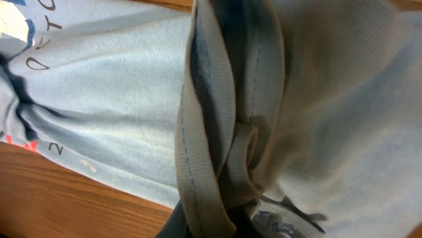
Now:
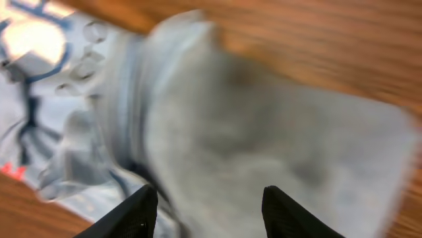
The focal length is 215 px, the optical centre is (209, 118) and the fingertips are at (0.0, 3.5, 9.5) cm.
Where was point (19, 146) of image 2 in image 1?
[21, 122]
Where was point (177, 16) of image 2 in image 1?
out of view
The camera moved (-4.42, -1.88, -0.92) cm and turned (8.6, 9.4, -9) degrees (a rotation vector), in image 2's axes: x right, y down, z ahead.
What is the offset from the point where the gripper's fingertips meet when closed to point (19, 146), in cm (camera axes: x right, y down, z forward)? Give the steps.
Match in image 1: (21, 122)
Lens distortion: small
Corrected for the turn = (21, 122) rotated by (-8.6, -9.4, 9) degrees = (-54, 120)
Parallax in x = -54 - 19 = -73 px
Pixels from centre = -54 - 209 = -263 px
Depth = (focal length × move right - pixels from centre × move ahead) / parallax = (215 × (-4.42) - (-263) × (-0.92)) / (-73) = (-950.3 - 241.96) / (-73) = -1192.26 / (-73) = 16.3 cm
Right of the camera ≈ -14.6 cm
Down from the camera ≈ 2.2 cm
Offset = (right, down, depth) - fingertips = (-14.6, 2.2, 16.3) - (0.0, 3.5, 9.5) = (-14.6, -1.3, 6.8) cm
Is that point where the fingertips would close? no
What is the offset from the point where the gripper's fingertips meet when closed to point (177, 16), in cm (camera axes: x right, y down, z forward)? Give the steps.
Match in image 1: out of view, so can't triangulate
Estimated depth ≈ 14.3 cm
Right of the camera = (x - centre x) × depth / focal length = (177 - 209) × 14.3 / 215 = -2.1 cm
Down from the camera = (y - centre y) × depth / focal length = (16 - 118) × 14.3 / 215 = -6.8 cm
Offset = (right, down, depth) - fingertips = (-2.1, -6.8, 14.3) - (0.0, 3.5, 9.5) = (-2.1, -10.3, 4.8) cm
Is that point where the fingertips would close? no
